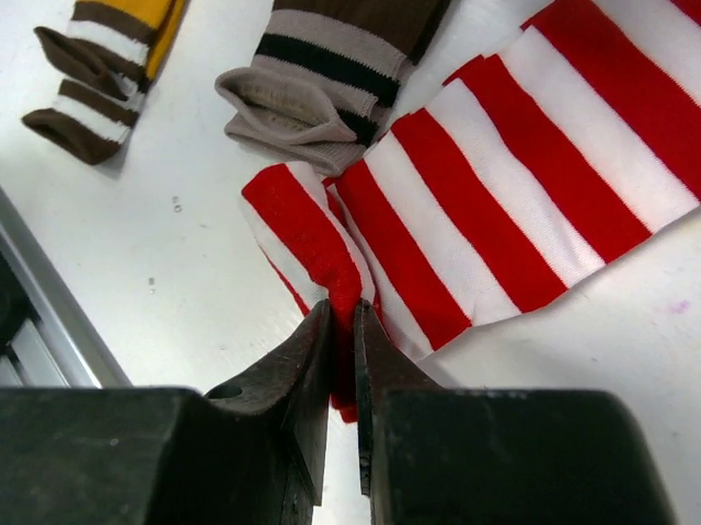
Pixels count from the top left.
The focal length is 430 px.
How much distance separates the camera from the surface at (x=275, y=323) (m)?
0.184
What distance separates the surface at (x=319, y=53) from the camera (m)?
0.175
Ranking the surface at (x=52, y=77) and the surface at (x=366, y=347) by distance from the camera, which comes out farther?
surface at (x=52, y=77)
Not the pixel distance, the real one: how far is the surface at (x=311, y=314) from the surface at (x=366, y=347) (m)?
0.033
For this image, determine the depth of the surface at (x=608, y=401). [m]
0.034
